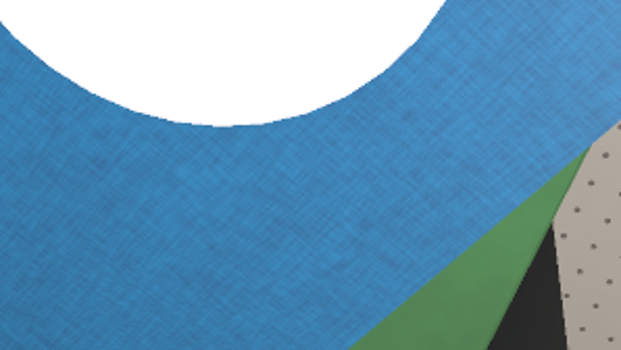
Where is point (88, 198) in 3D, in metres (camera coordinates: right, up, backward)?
(-0.102, -0.011, -0.444)

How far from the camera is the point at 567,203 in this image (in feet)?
4.258

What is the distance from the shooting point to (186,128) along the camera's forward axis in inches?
16.44

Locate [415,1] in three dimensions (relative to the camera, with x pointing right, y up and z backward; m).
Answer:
(0.040, 0.065, -0.353)

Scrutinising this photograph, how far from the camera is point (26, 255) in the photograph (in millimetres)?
465

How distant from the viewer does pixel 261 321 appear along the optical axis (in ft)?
1.509

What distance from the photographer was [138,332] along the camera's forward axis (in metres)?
0.476

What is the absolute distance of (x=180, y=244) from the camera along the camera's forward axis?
0.447 meters

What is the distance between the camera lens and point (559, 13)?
36.6cm

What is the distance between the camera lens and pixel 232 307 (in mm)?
459

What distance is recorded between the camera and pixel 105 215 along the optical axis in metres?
0.446
